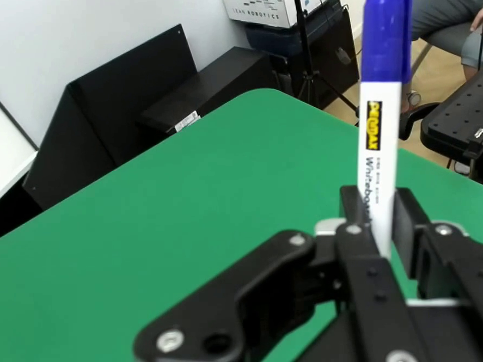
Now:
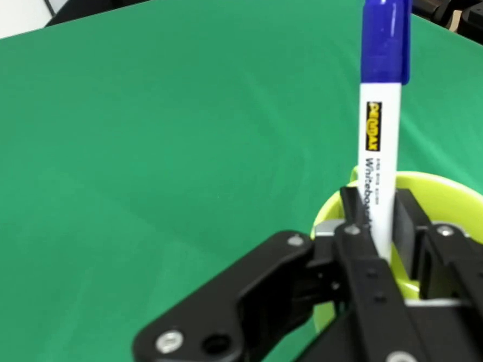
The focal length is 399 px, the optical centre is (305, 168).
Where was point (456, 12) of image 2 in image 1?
[416, 123]
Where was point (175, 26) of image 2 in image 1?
[164, 193]
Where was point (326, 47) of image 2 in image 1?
[308, 198]
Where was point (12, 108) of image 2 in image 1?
[35, 333]
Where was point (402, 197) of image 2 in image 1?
on the gripper
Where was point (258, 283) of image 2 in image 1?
on the gripper
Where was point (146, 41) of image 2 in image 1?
[141, 217]
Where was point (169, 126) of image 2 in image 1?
hidden
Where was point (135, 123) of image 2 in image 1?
hidden
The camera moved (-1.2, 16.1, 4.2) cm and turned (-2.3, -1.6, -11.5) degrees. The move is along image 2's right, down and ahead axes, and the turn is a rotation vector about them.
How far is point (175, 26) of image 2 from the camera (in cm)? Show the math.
In image 1: (164, 193)
Lens distortion: small
Corrected for the turn = (164, 193) rotated by (2.3, 1.6, 11.5) degrees = (176, 150)
Disparity in y = 150 - 26 = 124 px
Pixels from centre = 150 - 168 = -18 px
Depth = (focal length · move down - pixels from centre · move ahead) / disparity = (399 · 16.1 - (-18) · 4.2) / 124 = (6423.9 - (-75.6)) / 124 = 6499.5 / 124 = 52.4 cm
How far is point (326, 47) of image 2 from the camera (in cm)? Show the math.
In image 1: (308, 198)
Lens distortion: small
Corrected for the turn = (308, 198) rotated by (2.3, 1.6, 11.5) degrees = (315, 183)
Disparity in y = 183 - 47 = 136 px
Pixels from centre = 183 - 168 = 15 px
Depth = (focal length · move down - pixels from centre · move ahead) / disparity = (399 · 16.1 - 15 · 4.2) / 136 = (6423.9 - 63) / 136 = 6360.9 / 136 = 46.8 cm
